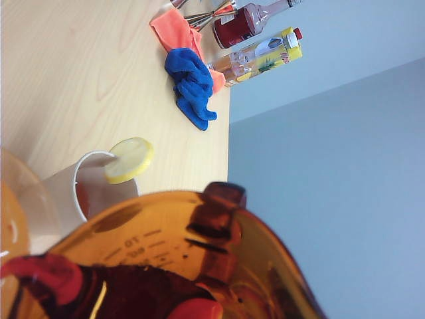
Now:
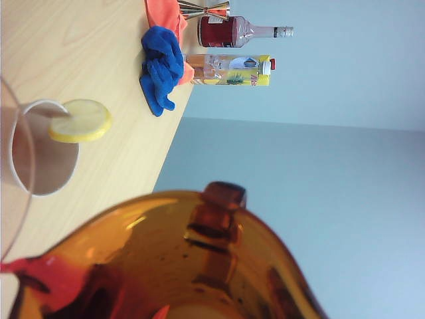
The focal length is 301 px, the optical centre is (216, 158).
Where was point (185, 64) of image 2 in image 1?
[212, 72]
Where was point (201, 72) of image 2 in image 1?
[231, 72]
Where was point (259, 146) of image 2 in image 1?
[321, 120]
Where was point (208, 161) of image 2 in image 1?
[275, 153]
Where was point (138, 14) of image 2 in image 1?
[153, 46]
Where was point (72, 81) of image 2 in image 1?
[117, 128]
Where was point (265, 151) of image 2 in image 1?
[330, 122]
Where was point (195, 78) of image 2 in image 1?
[228, 80]
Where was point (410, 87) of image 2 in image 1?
out of view
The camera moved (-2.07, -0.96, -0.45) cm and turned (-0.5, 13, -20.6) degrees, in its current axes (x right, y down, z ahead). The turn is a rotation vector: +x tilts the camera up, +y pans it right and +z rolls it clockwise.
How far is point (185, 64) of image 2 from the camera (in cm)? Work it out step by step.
In image 1: (212, 72)
Lens distortion: small
With the camera's turn undone = (212, 72) rotated by (0.5, -13, 20.6) degrees = (176, 60)
Disparity in x = 176 - 185 = -9 px, too small to triangulate
Depth by eye: about 71.6 cm
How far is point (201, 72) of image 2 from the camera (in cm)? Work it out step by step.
In image 1: (231, 72)
Lens distortion: small
With the camera's turn undone = (231, 72) rotated by (0.5, -13, 20.6) degrees = (194, 68)
Disparity in x = 194 - 201 = -7 px, too small to triangulate
Depth by eye: about 81.1 cm
